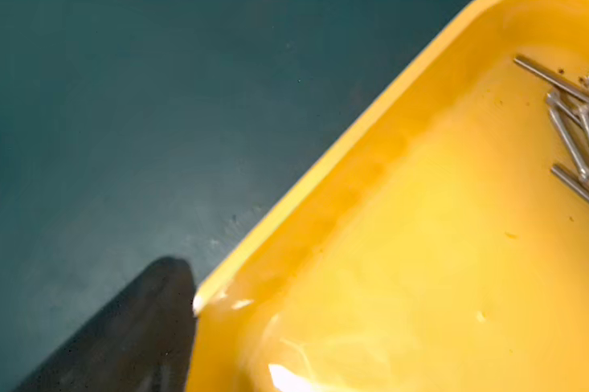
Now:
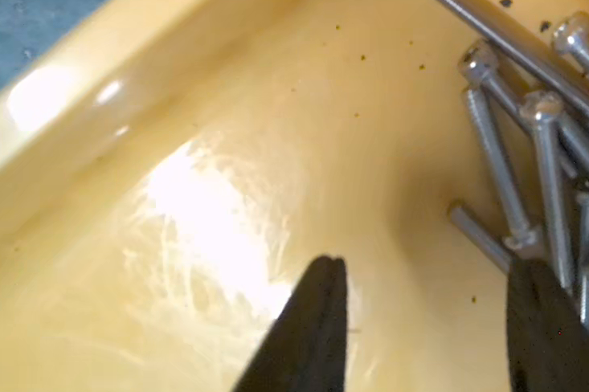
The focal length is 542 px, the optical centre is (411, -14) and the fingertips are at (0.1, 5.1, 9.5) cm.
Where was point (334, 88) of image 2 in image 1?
[489, 117]
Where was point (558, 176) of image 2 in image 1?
out of view
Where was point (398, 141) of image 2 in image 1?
[521, 139]
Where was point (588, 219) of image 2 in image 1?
out of view
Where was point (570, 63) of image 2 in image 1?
out of view
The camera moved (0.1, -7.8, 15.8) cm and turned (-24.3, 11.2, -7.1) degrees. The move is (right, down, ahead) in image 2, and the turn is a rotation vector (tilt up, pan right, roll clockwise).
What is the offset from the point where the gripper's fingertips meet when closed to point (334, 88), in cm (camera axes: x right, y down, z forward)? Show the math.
Match in image 1: (489, 117)
Lens distortion: small
With the camera's turn undone = (489, 117) rotated by (24.3, -11.2, 7.1) degrees = (379, -115)
Parallax in y = -115 − 88 = -203 px
Pixels from centre = -115 − (-14) = -101 px
Depth = (focal length × move down − pixels from centre × move ahead) ÷ parallax = (542 × (-7.8) − (-101) × 15.8) ÷ (-203) = (-4227.6 − (-1595.8)) ÷ (-203) = -2631.8 ÷ (-203) = 13.0 cm
Right of the camera ≈ -1.8 cm
Down from the camera ≈ 2.3 cm
From the fingertips = (right, down, depth) − fingertips = (-1.8, 2.3, 13.0) − (0.1, 5.1, 9.5) = (-1.9, -2.8, 3.5) cm
Between the fingers? no
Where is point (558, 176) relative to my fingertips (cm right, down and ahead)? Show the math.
Match in image 1: out of view, so can't triangulate
Estimated depth ≈ 11.9 cm
Right of the camera ≈ 3.2 cm
Down from the camera ≈ 3.9 cm
From the fingertips = (right, down, depth) − fingertips = (3.2, 3.9, 11.9) − (0.1, 5.1, 9.5) = (3.1, -1.2, 2.4) cm
Between the fingers? no
